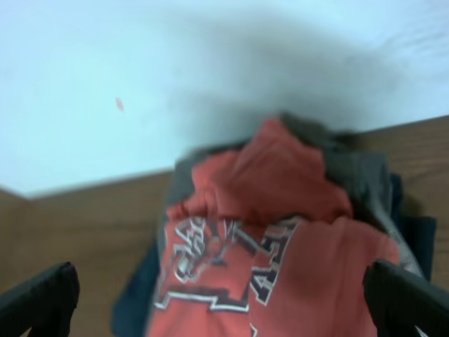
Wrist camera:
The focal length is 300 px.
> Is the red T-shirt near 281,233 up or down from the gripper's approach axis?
Down
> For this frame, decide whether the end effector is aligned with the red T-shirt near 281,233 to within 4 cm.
No
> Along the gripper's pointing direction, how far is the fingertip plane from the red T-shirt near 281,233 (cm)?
11.0 cm
